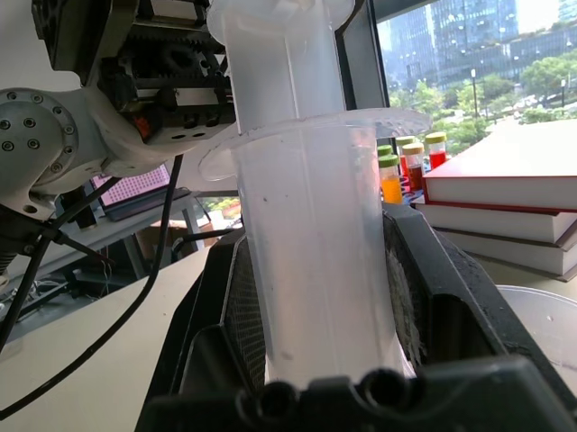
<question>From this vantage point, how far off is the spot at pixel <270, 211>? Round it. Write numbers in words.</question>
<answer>Eight centimetres</answer>
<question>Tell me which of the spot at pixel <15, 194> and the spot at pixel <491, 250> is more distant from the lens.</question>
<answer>The spot at pixel <491, 250></answer>
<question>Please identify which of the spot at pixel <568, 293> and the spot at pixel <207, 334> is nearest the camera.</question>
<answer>The spot at pixel <207, 334></answer>
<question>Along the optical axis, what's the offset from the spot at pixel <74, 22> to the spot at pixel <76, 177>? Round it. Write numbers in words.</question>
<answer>Eleven centimetres</answer>
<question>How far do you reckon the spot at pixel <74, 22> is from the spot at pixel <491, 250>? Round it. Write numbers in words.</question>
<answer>Forty-four centimetres</answer>
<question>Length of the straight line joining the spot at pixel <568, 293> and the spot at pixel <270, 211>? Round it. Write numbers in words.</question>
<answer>Forty centimetres</answer>
